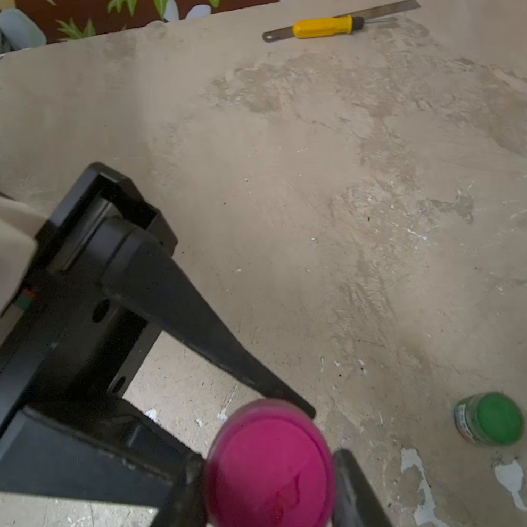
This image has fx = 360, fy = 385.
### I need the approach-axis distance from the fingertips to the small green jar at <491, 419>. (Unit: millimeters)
117 millimetres ahead.

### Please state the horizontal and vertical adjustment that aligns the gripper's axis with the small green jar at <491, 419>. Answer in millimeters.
You'd move 155 millimetres right and 110 millimetres down.

